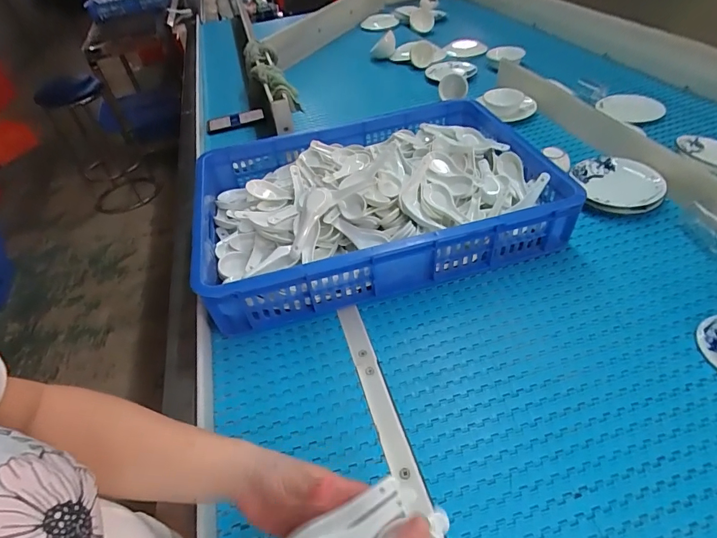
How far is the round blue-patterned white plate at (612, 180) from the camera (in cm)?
74.6
